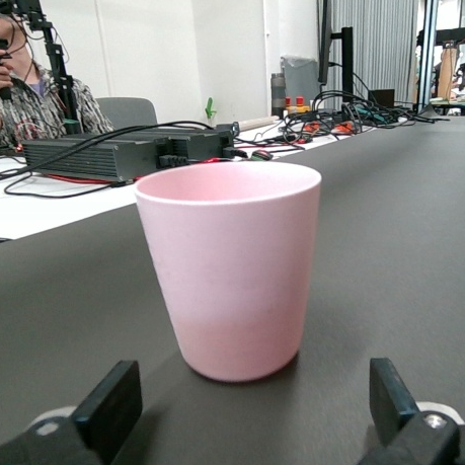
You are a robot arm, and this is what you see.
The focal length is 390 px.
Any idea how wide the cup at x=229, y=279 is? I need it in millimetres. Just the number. 60
